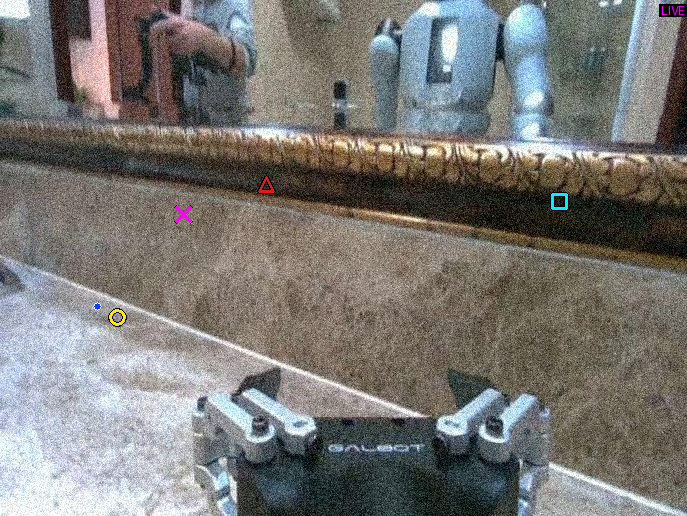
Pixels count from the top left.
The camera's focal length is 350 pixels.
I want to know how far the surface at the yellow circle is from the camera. 434 mm
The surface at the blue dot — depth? 458 mm
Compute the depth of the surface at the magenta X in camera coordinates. 399 mm
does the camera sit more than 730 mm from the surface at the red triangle No
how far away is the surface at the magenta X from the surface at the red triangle 122 mm
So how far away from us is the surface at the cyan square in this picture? 237 mm
